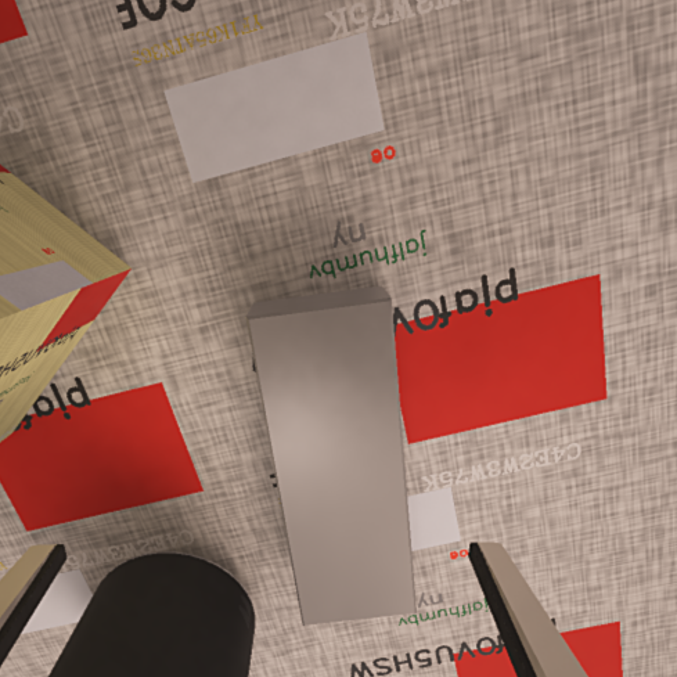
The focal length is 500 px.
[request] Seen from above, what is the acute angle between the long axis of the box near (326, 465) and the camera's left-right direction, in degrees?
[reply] 83
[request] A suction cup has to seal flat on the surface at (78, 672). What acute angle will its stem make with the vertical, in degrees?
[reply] 89
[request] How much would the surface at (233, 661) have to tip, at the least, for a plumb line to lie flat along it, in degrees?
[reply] 0
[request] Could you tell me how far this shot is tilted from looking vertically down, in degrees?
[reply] 15
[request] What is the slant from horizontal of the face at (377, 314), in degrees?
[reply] 0
